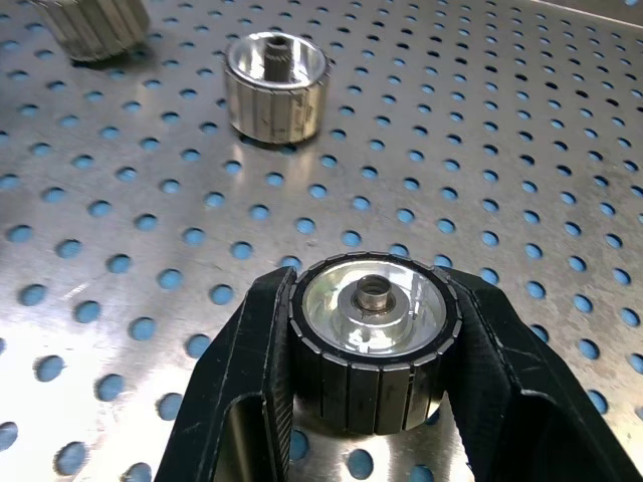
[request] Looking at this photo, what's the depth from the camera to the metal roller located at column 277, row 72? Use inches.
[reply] 5.4
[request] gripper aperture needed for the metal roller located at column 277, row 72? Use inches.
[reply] 1.4
